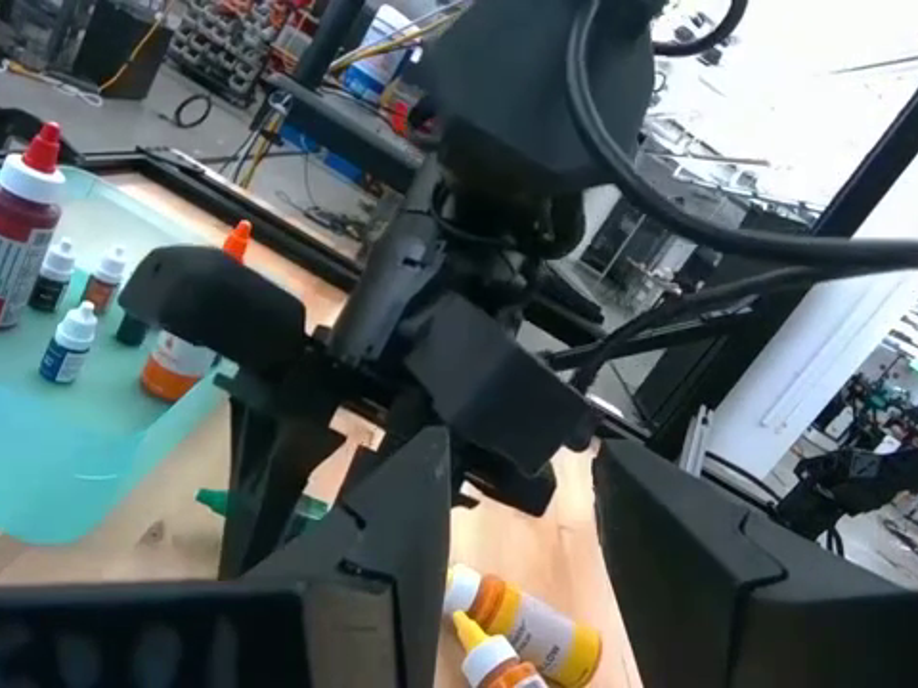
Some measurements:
Operator: Does the red bottle appear on the right-hand side relative to the gripper?
Robot: no
Operator: fingertips to the red bottle, forward component along the gripper's pointing direction only? Tell me briefly.
Robot: Approx. 24.4 centimetres.
